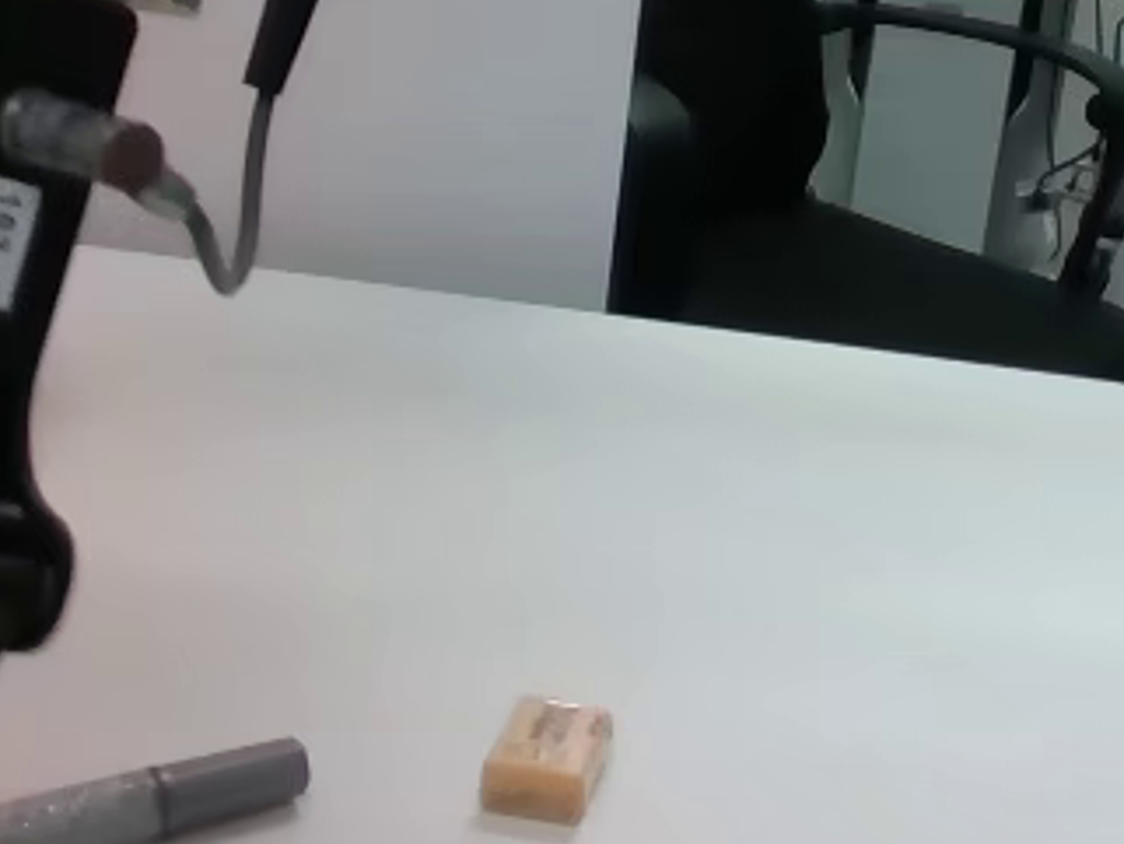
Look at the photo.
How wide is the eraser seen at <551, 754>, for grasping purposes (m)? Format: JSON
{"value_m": 0.024}
